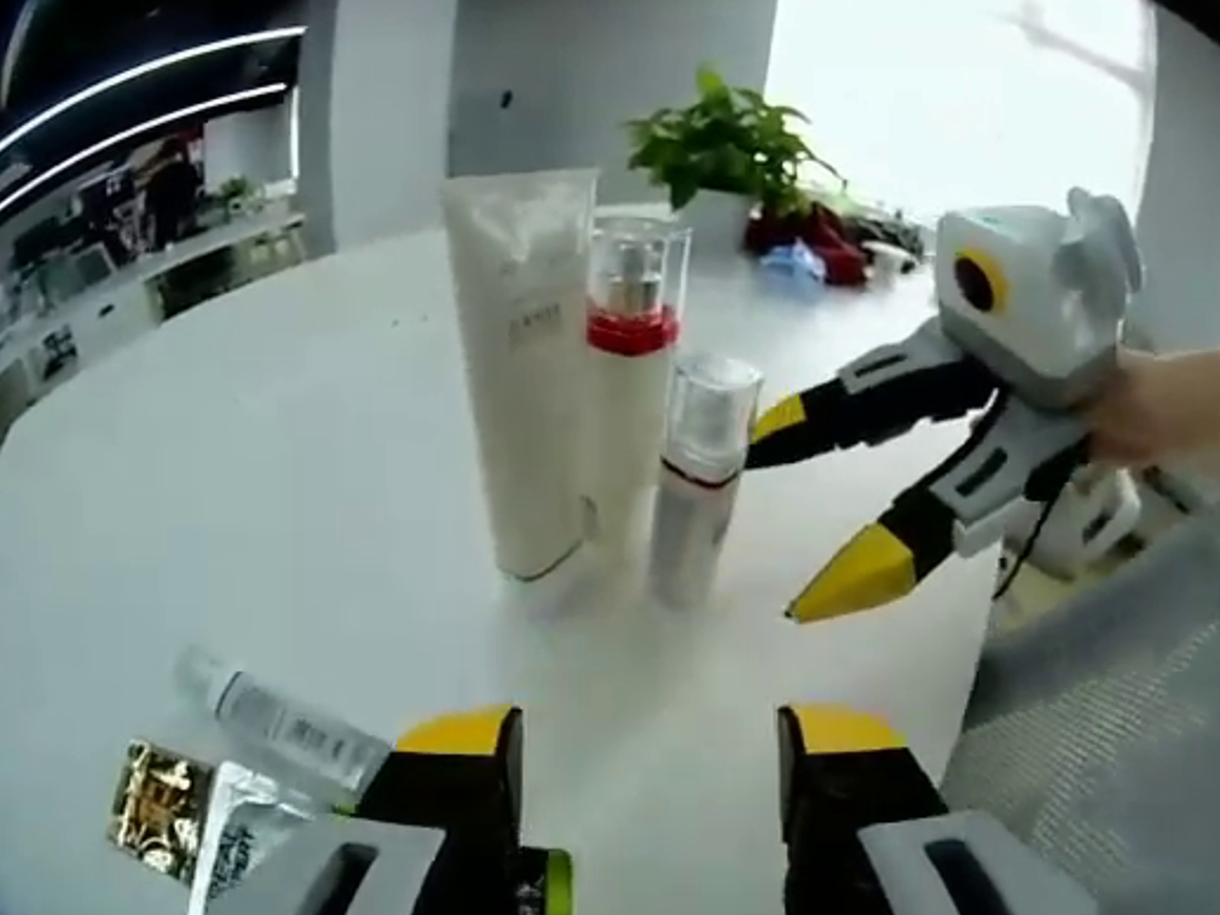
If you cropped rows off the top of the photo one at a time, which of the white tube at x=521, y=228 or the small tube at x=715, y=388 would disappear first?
the white tube
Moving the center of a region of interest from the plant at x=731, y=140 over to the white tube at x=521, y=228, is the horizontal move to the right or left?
left
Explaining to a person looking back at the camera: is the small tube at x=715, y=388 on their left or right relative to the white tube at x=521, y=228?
left
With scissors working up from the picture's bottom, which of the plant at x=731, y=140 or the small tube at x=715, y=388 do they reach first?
the small tube
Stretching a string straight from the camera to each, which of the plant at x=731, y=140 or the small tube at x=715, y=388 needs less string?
the small tube
